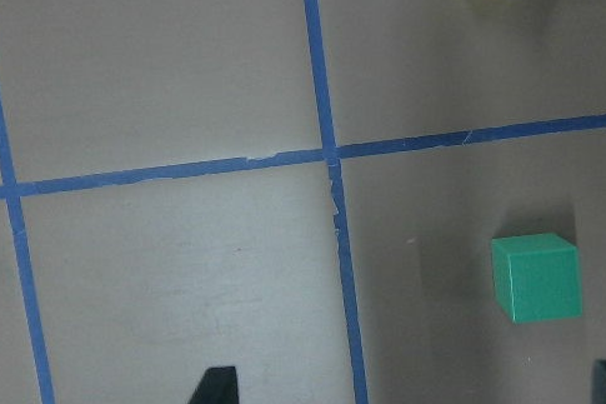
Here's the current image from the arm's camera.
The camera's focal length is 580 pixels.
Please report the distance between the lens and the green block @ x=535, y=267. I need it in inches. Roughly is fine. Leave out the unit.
16
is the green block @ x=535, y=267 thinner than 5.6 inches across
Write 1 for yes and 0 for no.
1
